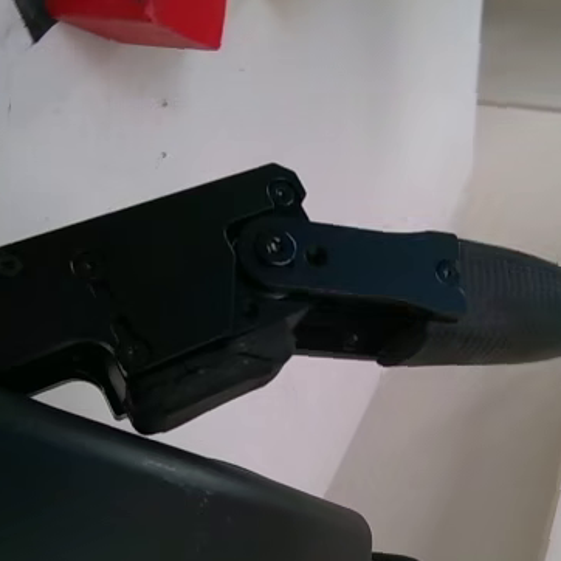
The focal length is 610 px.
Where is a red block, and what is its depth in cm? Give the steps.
Pixel: (172, 20)
Edge pixels: (67, 21), (223, 21)
Apparent size = 223 - 67 = 156 px
Actual size ≈ 5.9 cm
Distance = focal length × actual size / apparent size = 610 × 5.9 / 156 = 23.1 cm
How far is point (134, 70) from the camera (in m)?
0.272
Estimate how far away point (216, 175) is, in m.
0.353
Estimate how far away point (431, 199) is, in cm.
81.8
